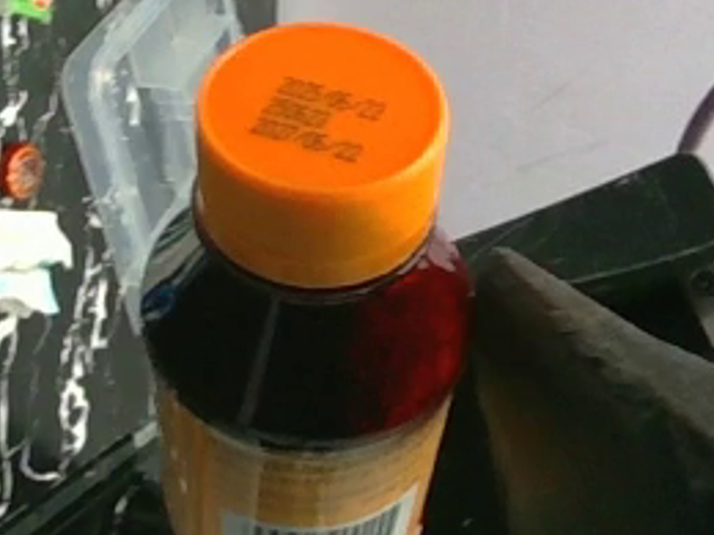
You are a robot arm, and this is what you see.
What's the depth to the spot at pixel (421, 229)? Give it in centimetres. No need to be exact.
Roughly 13 centimetres.
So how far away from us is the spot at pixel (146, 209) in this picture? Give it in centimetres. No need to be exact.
Depth: 61 centimetres.
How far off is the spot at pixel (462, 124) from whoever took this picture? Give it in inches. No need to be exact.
Roughly 31 inches.
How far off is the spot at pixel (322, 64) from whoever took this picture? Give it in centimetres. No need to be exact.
Depth: 12 centimetres.
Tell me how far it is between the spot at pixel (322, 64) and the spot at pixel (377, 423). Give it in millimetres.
Approximately 45 millimetres.
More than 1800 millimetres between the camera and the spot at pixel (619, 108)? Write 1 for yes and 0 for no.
0
